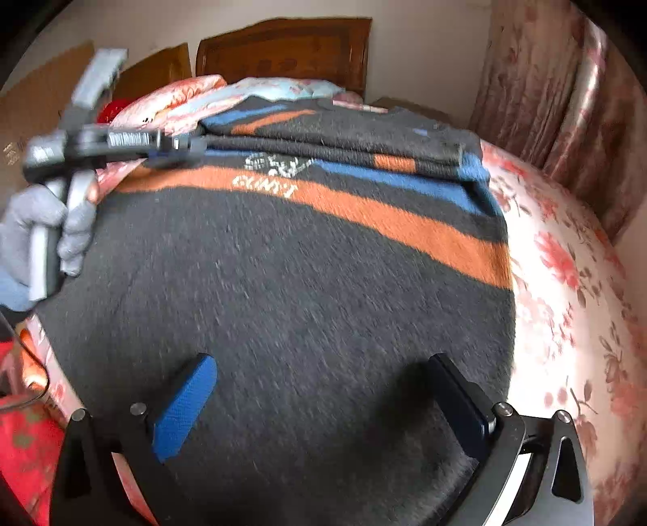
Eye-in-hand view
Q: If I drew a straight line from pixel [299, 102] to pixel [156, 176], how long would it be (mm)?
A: It's about 275 millimetres.
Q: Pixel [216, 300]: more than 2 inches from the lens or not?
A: yes
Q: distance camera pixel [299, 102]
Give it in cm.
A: Close to 35.0 centimetres.
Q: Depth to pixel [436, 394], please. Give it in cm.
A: Looks like 9.2 centimetres.
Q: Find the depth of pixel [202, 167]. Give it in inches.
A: 8.7 inches.
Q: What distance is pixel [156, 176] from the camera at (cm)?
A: Depth: 22.2 centimetres.
